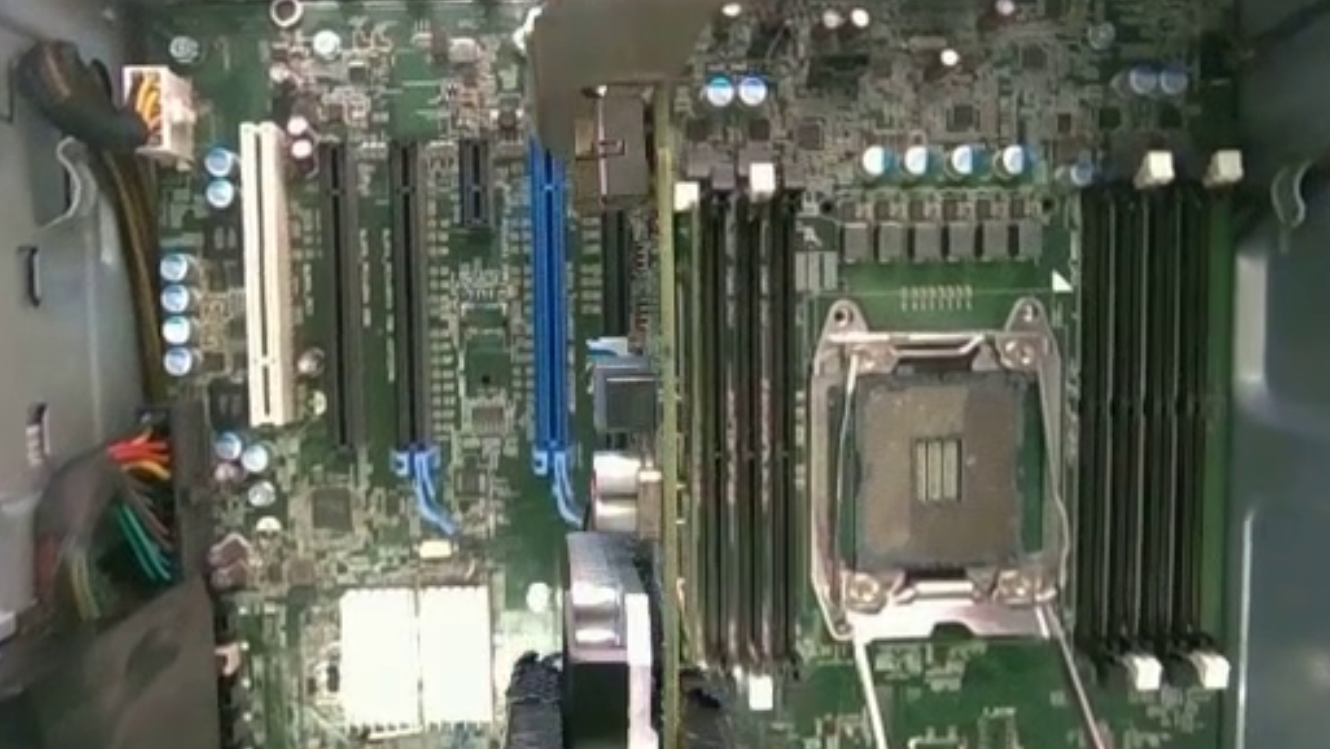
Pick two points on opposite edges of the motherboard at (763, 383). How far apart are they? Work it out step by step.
True span ≈ 31.5 cm
Edges: (178, 376), (1226, 389)
Span in pixels = √((1226 - 178)² + (389 - 376)²) = 1048 px
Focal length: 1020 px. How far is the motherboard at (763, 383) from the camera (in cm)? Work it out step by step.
Depth = focal length · true span / span in pixels = 1020 · 31.5 / 1048 = 30.7 cm
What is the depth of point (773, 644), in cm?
30.9
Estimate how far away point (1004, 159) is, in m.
0.294
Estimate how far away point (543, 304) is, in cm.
30.0
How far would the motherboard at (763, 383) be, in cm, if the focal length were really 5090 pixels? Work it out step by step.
Depth = focal length · true span / span in pixels = 5090 · 31.5 / 1048 = 153.0 cm
